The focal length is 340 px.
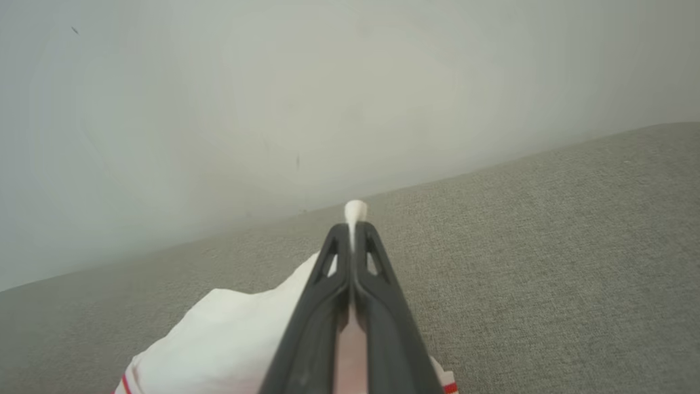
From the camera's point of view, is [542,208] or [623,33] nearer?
[542,208]

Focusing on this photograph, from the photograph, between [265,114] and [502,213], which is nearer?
[502,213]

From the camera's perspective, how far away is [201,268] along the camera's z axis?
0.27m

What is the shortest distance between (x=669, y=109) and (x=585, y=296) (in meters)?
0.36

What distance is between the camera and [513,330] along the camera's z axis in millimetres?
167

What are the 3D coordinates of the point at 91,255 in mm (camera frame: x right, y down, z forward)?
(-433, 98, 563)

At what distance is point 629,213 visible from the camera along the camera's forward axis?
20.9 cm

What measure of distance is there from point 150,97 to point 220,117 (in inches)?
3.45

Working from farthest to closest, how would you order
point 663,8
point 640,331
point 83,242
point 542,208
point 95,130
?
1. point 83,242
2. point 95,130
3. point 663,8
4. point 542,208
5. point 640,331

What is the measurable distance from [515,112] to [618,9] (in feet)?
0.47

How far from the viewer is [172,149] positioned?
44.0 cm

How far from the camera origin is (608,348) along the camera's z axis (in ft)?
0.49

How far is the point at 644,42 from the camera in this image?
33.9 centimetres

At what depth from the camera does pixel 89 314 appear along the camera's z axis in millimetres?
261

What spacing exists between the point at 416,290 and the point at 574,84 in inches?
12.92

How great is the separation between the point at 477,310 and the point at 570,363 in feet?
0.16

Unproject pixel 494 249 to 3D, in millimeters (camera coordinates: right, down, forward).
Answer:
(94, 34, 212)

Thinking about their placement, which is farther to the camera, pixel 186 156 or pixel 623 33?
pixel 186 156

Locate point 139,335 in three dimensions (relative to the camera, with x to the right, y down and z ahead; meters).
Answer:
(-0.145, 0.095, 0.230)

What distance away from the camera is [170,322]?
0.782ft

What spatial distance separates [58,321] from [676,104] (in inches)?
26.19

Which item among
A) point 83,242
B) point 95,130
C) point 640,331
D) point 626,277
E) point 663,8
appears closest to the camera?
point 640,331

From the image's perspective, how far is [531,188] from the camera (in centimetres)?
25.0
